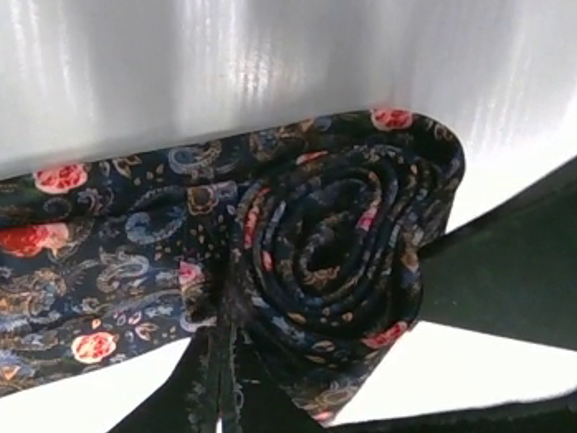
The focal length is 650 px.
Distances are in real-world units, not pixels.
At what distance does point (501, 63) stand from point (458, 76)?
14 millimetres

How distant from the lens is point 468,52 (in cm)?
17.4

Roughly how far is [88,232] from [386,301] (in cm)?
7.2

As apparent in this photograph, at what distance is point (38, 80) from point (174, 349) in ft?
0.270

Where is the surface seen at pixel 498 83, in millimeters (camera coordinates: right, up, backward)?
(58, 37, -185)

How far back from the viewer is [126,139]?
0.481 ft

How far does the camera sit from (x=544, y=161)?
211 mm

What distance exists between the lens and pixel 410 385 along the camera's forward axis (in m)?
0.256

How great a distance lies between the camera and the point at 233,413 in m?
0.090

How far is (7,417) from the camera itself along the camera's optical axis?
0.166 m

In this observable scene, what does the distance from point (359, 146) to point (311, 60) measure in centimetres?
2.4

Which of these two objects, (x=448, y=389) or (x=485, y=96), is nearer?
(x=485, y=96)

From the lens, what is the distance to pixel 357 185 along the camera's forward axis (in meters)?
0.157

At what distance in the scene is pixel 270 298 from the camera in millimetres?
148

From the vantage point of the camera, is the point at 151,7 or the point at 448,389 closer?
the point at 151,7

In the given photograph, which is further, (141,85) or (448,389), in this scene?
(448,389)

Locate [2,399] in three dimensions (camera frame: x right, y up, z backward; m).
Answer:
(-0.077, -0.049, -0.161)

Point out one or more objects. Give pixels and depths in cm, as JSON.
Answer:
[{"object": "roll", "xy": [348, 258], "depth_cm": 15.2}]
